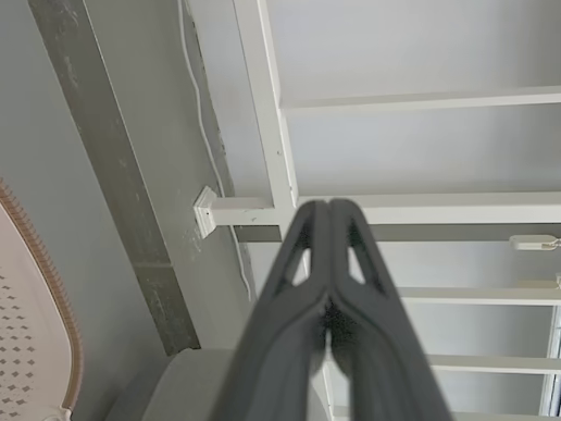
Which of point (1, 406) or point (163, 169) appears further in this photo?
point (163, 169)

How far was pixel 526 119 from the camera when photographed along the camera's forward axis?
1.004 meters

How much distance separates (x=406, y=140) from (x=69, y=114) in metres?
0.648

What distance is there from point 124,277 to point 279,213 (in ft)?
0.923

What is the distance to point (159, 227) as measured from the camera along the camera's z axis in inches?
33.42

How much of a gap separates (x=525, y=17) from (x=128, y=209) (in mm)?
757

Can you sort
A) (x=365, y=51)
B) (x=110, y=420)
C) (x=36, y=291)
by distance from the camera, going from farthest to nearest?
(x=365, y=51), (x=110, y=420), (x=36, y=291)

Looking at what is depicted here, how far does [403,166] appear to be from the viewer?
112.3 cm

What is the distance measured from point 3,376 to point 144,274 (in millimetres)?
381

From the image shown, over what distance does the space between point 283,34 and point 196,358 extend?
611 mm

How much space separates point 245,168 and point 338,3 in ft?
1.358

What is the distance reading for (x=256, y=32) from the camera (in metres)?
0.765

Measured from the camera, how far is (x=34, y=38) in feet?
2.237

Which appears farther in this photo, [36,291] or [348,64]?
[348,64]

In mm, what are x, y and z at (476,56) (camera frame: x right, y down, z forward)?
(369, -291, 966)

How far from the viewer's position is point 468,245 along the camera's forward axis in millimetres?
1129

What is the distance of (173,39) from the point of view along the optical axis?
90.1 cm

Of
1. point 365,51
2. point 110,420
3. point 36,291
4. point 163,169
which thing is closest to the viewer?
point 36,291

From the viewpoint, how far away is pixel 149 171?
0.820 meters

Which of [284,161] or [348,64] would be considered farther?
[348,64]

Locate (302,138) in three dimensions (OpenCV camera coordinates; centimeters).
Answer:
(4.9, -15.5, 112.9)

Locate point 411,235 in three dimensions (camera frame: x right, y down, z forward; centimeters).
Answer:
(28.3, 5.3, 113.6)

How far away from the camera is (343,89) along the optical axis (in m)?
1.055
